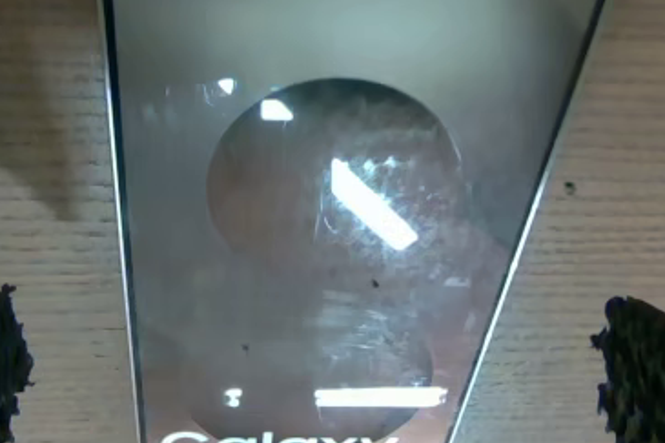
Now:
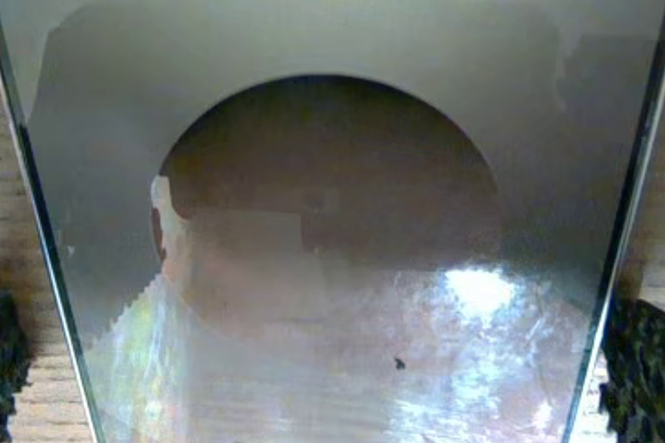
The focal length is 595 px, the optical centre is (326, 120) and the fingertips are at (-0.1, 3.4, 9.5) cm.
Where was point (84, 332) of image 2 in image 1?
[138, 256]
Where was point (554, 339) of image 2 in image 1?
[484, 268]
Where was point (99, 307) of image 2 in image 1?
[156, 238]
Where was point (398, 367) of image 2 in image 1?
[373, 286]
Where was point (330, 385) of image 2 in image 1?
[322, 299]
